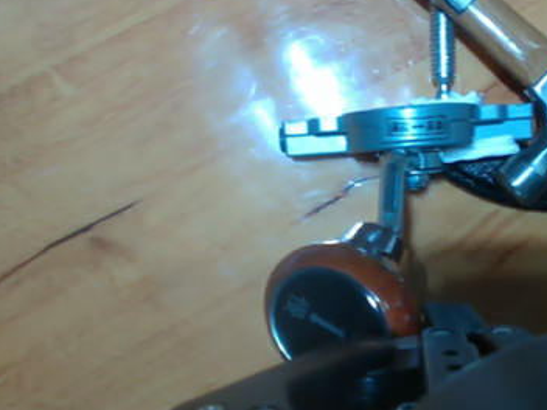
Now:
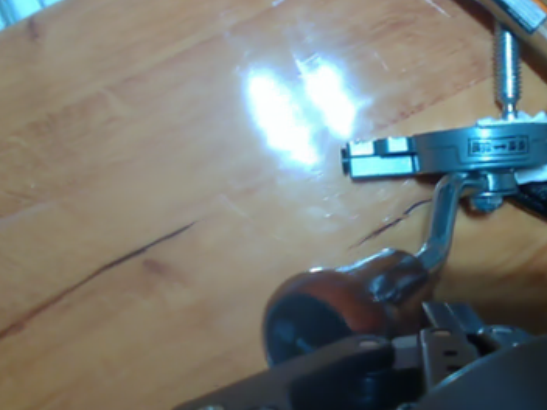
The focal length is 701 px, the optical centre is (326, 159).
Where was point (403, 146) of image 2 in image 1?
[333, 126]
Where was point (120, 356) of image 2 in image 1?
[69, 328]
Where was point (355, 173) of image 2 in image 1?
[291, 151]
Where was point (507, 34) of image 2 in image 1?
[441, 15]
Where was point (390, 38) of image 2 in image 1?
[330, 17]
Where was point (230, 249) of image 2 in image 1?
[174, 225]
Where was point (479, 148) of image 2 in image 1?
[398, 128]
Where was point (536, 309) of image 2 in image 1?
[471, 284]
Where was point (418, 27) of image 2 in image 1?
[358, 6]
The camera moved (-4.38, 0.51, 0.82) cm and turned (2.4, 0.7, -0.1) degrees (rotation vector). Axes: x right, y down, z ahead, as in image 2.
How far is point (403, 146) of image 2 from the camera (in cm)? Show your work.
Match in image 1: (333, 126)
Lens distortion: small
Corrected for the turn = (333, 126) rotated by (-2.4, -0.7, 0.1) degrees = (324, 155)
Disparity in x = 324 - 403 = -79 px
Pixels from centre = 324 - 326 = -2 px
Depth = (focal length × move right - pixels from centre × move ahead) / disparity = (701 × (-4.38) - (-2) × 0.82) / (-79) = (-3070.38 - (-1.64)) / (-79) = -3068.74 / (-79) = 38.8 cm
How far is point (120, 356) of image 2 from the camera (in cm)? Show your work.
Match in image 1: (69, 328)
Lens distortion: small
Corrected for the turn = (69, 328) rotated by (-2.4, -0.7, 0.1) degrees = (56, 360)
Disparity in x = 56 - 120 = -64 px
Pixels from centre = 56 - 326 = -270 px
Depth = (focal length × move right - pixels from centre × move ahead) / disparity = (701 × (-4.38) - (-270) × 0.82) / (-64) = (-3070.38 - (-221.4)) / (-64) = -2848.98 / (-64) = 44.5 cm
